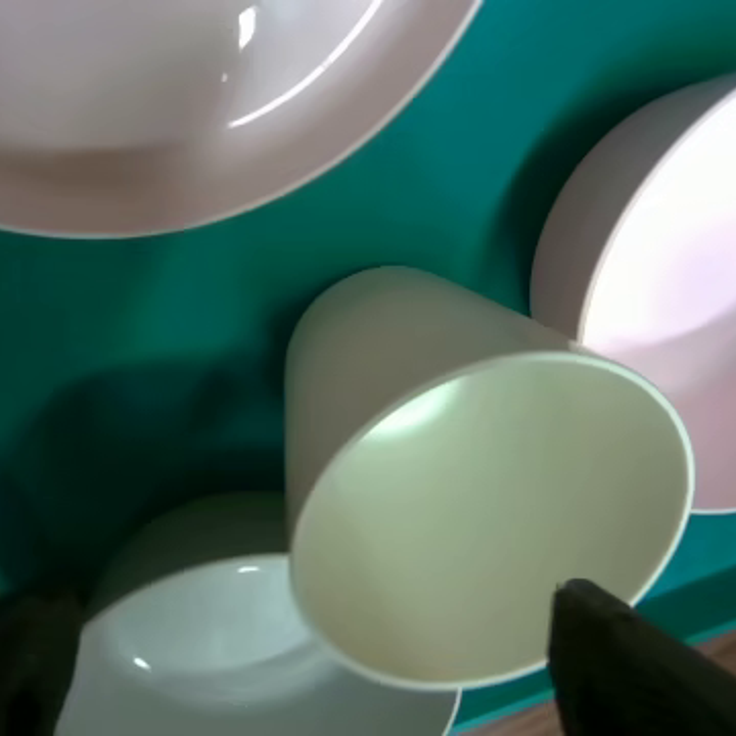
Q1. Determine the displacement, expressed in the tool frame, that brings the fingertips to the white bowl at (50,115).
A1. left by 60 mm, then up by 58 mm, then forward by 90 mm

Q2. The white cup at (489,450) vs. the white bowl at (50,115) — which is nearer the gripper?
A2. the white cup

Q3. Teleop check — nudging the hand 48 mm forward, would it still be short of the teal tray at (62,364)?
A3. yep

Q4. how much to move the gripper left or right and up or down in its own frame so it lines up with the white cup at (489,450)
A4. right by 46 mm, then down by 23 mm

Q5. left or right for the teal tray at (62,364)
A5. left

